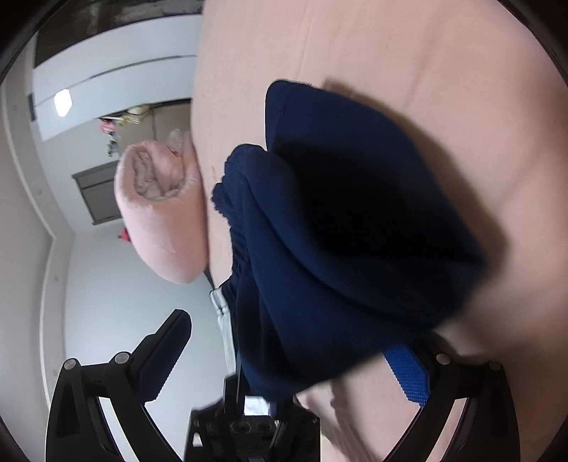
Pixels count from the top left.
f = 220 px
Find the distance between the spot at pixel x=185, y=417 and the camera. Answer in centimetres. About 146.6 centimetres
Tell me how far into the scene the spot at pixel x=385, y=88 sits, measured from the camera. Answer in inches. About 2.7 inches
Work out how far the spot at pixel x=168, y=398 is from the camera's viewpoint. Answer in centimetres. About 153.0 centimetres
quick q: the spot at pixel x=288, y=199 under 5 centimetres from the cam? No
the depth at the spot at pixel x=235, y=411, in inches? About 5.3 inches
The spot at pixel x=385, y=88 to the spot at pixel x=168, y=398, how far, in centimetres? About 237.2 centimetres
